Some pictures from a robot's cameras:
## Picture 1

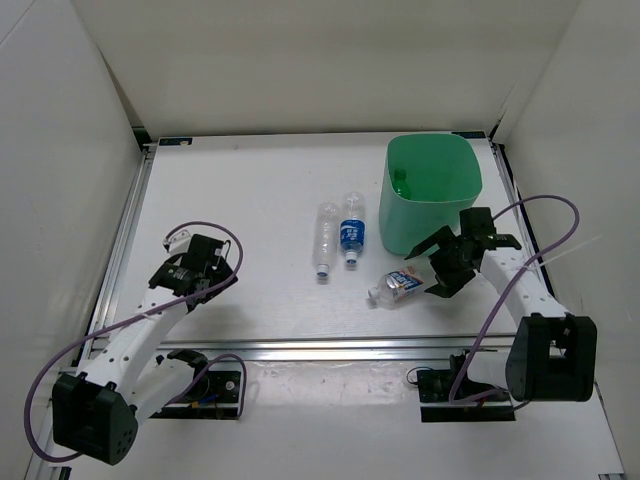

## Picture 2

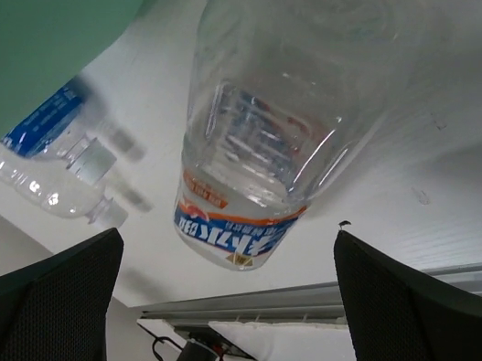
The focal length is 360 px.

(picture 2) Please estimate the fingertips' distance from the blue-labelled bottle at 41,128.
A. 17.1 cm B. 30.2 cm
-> A
